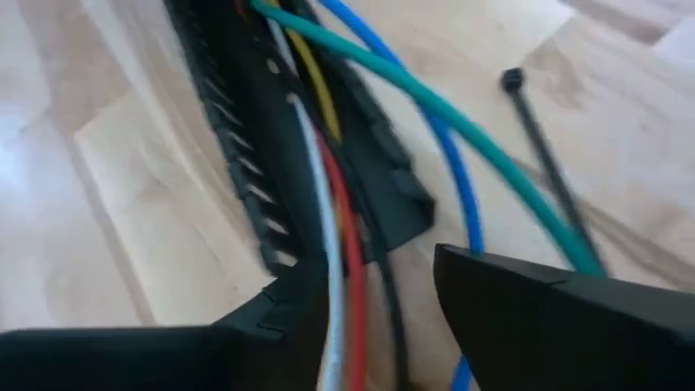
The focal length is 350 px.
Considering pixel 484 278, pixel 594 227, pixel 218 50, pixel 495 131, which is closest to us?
pixel 484 278

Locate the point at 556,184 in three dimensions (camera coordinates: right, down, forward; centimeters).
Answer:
(7.5, -0.5, 12.6)

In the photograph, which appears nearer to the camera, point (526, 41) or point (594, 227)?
point (594, 227)

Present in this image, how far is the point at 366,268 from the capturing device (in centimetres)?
13.3

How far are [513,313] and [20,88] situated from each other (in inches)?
12.32

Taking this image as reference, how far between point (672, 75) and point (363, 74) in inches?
4.70

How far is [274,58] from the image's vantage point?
17.1cm

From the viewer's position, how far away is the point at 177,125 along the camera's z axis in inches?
7.22

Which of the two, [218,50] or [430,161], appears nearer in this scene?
[430,161]

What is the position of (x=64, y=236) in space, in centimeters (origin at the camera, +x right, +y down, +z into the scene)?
(-14.5, 1.9, 17.6)

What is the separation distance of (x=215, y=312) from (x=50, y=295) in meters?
0.09

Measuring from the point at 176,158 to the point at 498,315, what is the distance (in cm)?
16.2

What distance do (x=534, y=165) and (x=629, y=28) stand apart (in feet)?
0.23

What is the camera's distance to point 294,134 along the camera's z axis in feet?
0.52

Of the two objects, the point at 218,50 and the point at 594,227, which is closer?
the point at 594,227

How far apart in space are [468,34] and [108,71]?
0.21m

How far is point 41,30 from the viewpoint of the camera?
24.8 centimetres

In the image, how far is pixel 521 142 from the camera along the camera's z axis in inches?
5.30

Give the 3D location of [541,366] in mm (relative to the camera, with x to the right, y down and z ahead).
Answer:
(36, 31, 65)

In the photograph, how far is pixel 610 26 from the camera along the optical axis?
5.60 inches

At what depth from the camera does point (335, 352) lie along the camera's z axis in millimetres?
124

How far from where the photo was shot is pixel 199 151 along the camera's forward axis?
0.17 metres

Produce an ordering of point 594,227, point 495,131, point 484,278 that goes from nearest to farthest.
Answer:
point 484,278, point 594,227, point 495,131
